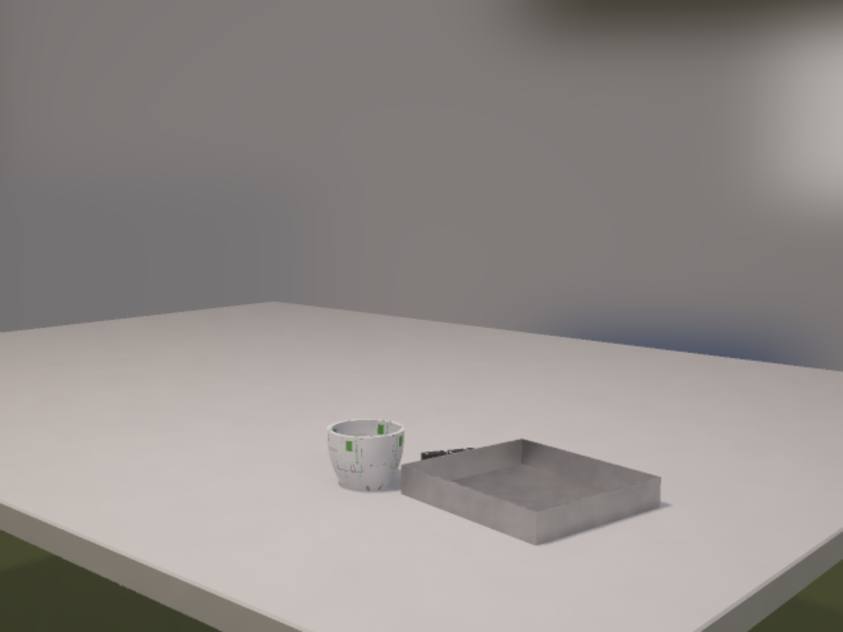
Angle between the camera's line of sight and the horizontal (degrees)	8
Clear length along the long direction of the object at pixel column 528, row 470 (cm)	17.5
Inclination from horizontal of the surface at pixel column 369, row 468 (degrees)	75
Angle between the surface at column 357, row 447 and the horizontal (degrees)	87
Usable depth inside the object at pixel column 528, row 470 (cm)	2.7
